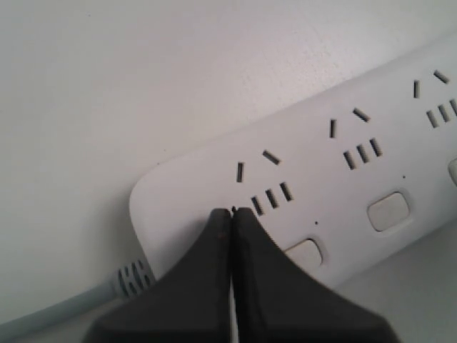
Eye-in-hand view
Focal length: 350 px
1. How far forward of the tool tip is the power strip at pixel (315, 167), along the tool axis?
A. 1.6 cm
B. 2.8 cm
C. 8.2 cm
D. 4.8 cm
B
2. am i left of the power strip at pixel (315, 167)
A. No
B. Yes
B
